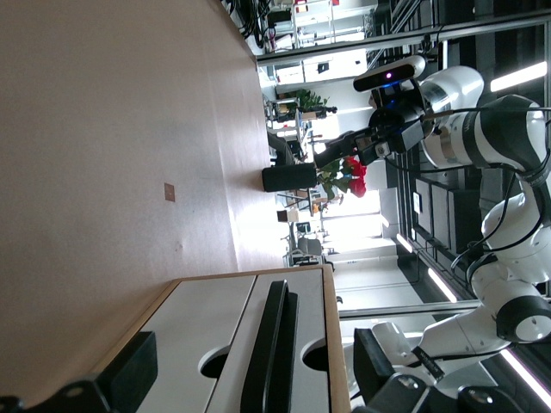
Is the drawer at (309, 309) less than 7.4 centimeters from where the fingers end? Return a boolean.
False
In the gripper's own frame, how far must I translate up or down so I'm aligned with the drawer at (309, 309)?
Down by 4.7 centimeters
